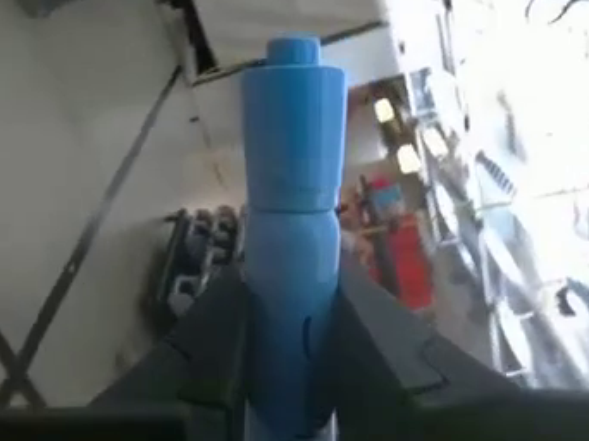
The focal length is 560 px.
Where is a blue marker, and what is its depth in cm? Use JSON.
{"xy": [293, 90], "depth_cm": 8.6}
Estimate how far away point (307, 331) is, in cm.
9.1
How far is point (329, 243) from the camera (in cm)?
9.2
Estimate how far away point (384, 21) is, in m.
4.676
